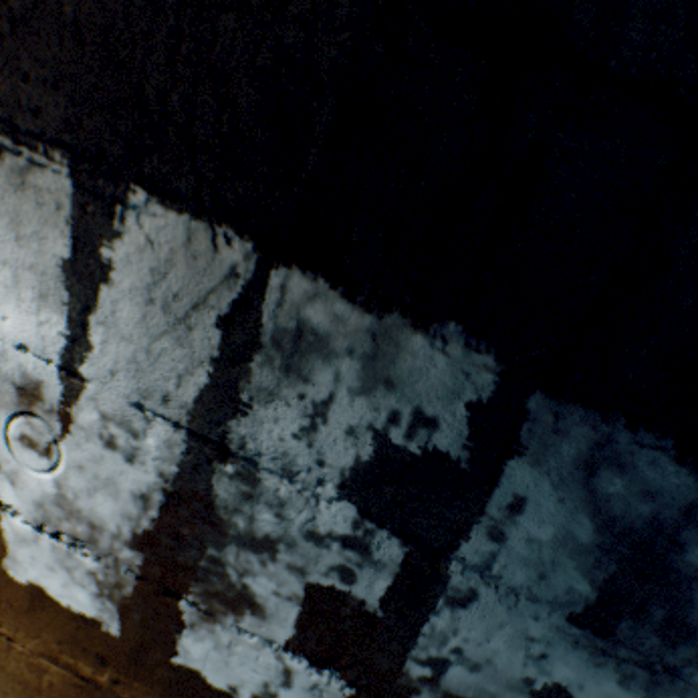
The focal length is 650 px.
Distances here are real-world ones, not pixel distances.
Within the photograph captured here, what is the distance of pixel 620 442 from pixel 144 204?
0.73m

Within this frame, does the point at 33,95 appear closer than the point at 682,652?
No

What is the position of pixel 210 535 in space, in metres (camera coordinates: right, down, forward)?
(-0.23, 0.32, 1.11)

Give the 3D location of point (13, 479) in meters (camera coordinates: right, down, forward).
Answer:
(-0.59, 0.25, 1.25)

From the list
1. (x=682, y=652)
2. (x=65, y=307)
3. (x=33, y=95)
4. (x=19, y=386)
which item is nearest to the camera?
(x=682, y=652)

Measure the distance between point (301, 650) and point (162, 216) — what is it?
2.40ft

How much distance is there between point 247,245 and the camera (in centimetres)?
95

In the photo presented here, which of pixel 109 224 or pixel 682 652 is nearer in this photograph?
pixel 682 652

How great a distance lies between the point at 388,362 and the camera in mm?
902

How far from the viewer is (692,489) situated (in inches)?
30.2

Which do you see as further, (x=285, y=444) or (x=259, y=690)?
(x=259, y=690)

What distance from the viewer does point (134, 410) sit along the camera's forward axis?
1.10 m

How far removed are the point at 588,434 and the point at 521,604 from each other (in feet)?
0.97

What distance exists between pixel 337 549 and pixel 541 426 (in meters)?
0.39

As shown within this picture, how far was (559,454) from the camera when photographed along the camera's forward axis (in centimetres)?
83

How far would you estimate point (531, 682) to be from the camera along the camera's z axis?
0.93m

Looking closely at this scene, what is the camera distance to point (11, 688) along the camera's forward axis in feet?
4.70

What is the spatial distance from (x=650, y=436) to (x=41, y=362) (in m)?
0.95

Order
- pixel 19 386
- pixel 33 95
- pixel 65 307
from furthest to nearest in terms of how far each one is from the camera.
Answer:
pixel 19 386
pixel 65 307
pixel 33 95

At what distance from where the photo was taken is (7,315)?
1.15 metres

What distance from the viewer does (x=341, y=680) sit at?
42.4 inches

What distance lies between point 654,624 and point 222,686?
806 mm

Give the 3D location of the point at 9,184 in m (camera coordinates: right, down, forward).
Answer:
(-0.48, -0.22, 1.08)
